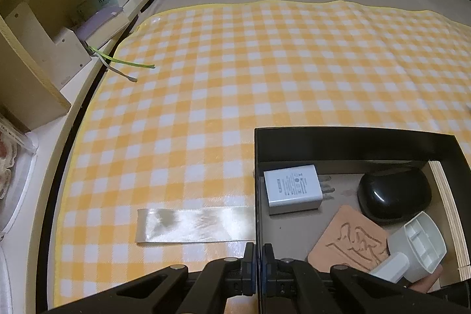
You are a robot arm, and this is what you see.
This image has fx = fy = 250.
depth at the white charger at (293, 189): 21 centimeters
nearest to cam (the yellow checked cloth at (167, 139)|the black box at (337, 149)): the black box
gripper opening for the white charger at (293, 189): 5 centimeters
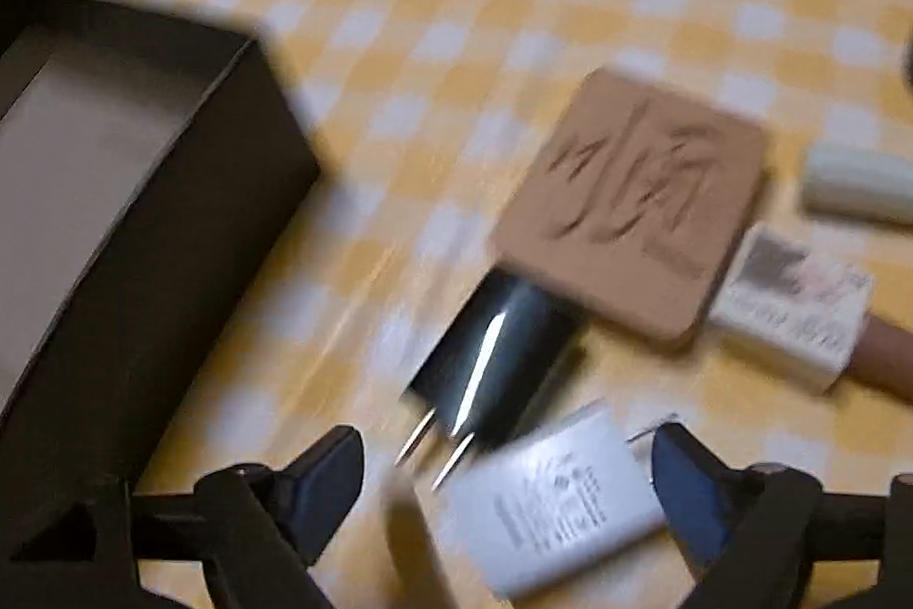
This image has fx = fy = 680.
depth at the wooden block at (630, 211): 19 centimeters
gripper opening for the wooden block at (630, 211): 6 centimeters
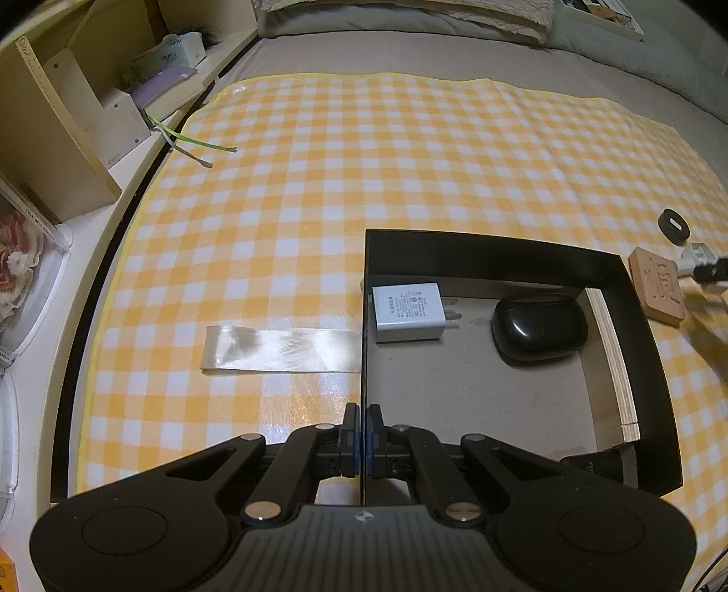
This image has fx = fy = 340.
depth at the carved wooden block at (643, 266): 26 centimeters
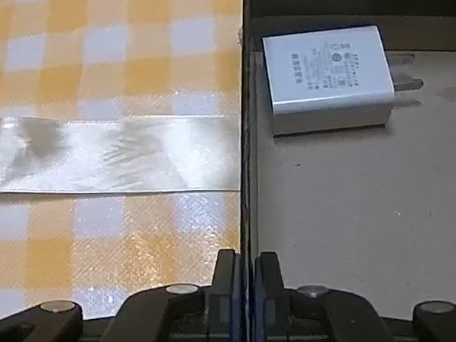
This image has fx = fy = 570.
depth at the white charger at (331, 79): 21 centimeters
